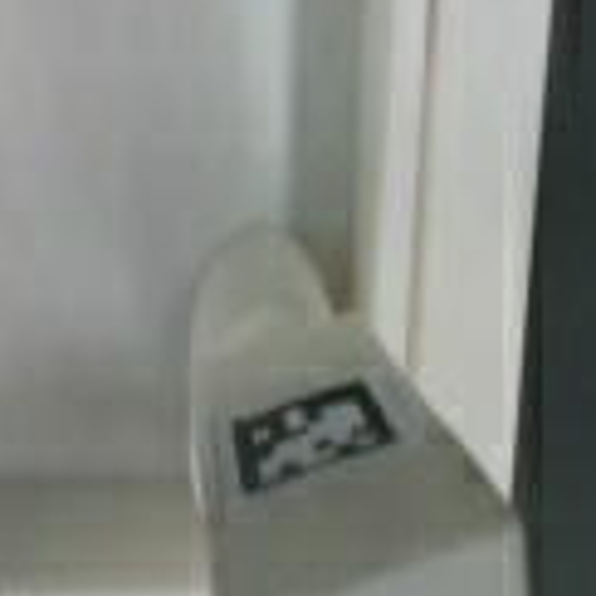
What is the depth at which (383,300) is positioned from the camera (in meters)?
0.143

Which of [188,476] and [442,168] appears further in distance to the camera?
[188,476]

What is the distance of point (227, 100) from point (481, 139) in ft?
0.168

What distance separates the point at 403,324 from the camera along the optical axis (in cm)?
14.4

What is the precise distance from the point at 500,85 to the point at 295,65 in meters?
0.042

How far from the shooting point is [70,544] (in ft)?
0.515

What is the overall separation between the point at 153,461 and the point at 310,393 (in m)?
0.069

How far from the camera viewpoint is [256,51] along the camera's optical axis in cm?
15.5

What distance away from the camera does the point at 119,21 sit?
0.495 ft

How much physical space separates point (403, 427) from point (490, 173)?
54 millimetres

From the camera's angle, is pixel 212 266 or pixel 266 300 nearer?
pixel 266 300

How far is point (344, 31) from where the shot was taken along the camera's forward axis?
0.156 metres

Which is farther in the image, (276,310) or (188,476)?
(188,476)

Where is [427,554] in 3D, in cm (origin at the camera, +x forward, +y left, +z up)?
(7.5, -1.2, -1.4)

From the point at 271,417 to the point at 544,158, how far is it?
0.297 feet

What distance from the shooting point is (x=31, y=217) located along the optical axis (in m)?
0.157

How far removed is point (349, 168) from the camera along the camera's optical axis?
0.531 ft

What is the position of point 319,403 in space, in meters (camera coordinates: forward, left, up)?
(0.107, -0.003, -0.008)

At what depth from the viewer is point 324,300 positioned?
154 mm

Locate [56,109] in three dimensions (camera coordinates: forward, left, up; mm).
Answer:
(153, 49, 21)

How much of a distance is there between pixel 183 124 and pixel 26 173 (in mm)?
32
